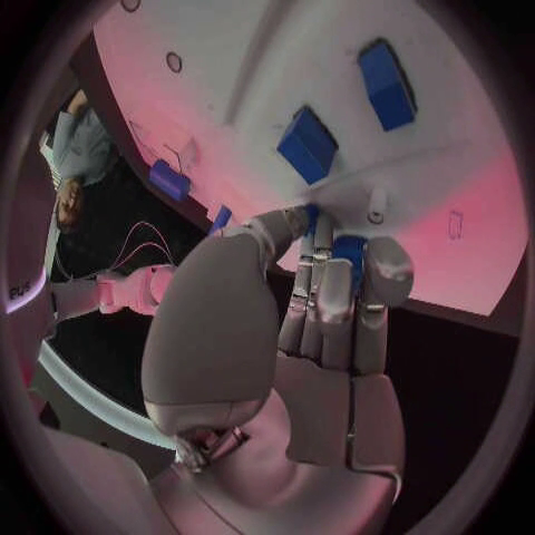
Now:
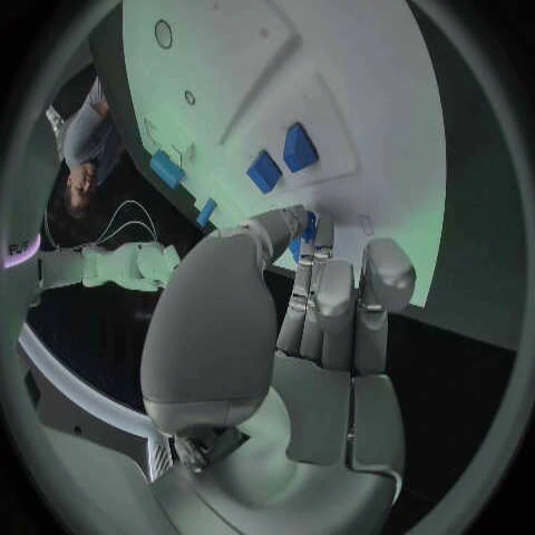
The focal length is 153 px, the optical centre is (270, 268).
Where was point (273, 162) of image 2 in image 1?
[322, 125]
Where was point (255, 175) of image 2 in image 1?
[299, 150]
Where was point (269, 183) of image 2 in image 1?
[322, 162]
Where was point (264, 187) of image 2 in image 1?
[315, 171]
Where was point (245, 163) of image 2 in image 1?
[272, 140]
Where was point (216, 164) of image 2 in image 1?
[226, 157]
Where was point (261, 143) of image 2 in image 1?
[299, 96]
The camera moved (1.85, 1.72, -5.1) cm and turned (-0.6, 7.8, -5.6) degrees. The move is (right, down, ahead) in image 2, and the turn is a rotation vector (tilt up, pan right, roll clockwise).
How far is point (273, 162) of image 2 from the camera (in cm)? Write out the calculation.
Same point in image 1: (322, 125)
Lens distortion: too large to triangulate
Estimated depth ≈ 11.0 cm
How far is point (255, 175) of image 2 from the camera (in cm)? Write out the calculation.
Same point in image 1: (299, 150)
Lens distortion: too large to triangulate
Estimated depth ≈ 10.8 cm
